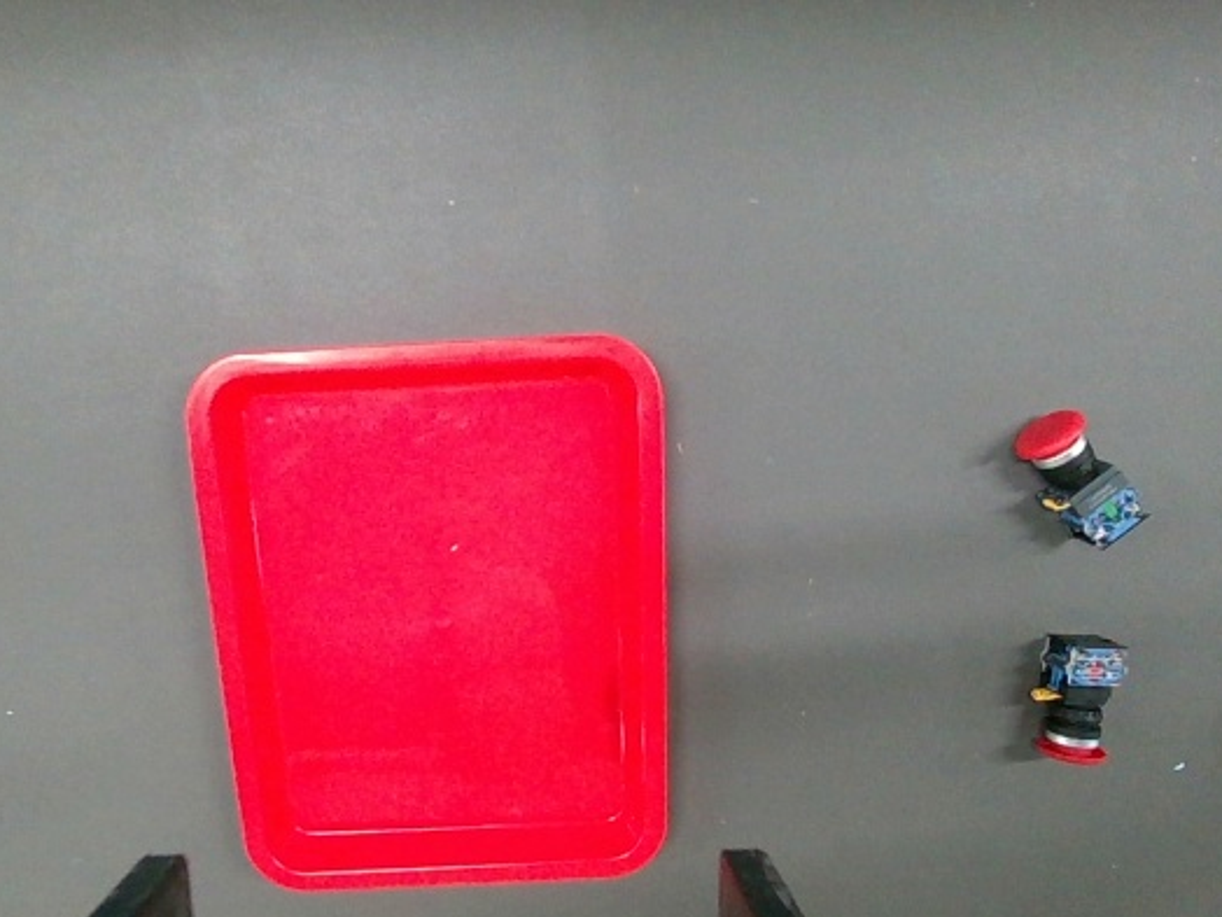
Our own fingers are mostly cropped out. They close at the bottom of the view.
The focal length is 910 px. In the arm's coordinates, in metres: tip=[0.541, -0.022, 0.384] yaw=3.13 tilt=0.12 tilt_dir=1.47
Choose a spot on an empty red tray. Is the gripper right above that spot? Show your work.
Empty red tray: at (437, 607)
Where the gripper would land: (505, 540)
Gap right in the picture ≈ -0.042 m
Gap up in the picture ≈ -0.040 m
Picture right, in the arm's axes = (cos(yaw), sin(yaw)) = (cos(3.13), sin(3.13)) = (-1.000, 0.012)
Picture up, in the arm's axes = (-sin(yaw), cos(yaw)) = (-0.012, -1.000)
Move = gap right × picture right + gap up × picture up = -0.042 × (-1.000, 0.012) + (-0.040) × (-0.012, -1.000) = (0.042, 0.039) m
Goal = tip + move = (0.541, -0.022) + (0.042, 0.039) = (0.583, 0.017) m
Distance to move = √(0.042² + 0.039²) = 0.057 m
Lined up (within 0.02 m)? 0.057 ≥ 0.02, so no
